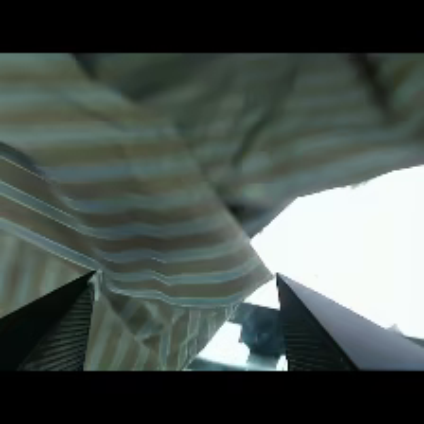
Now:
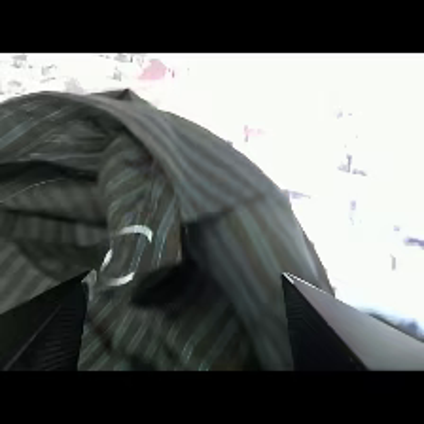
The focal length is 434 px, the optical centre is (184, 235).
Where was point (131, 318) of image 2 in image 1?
moved
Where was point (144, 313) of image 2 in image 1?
moved
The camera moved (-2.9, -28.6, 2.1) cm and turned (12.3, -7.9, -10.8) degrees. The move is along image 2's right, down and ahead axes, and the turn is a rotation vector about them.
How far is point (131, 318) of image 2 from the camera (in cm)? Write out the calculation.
In image 1: it moved, so can't triangulate
Estimated depth ≈ 16.9 cm
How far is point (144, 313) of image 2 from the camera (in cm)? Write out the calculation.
In image 1: it moved, so can't triangulate
Estimated depth ≈ 16.9 cm
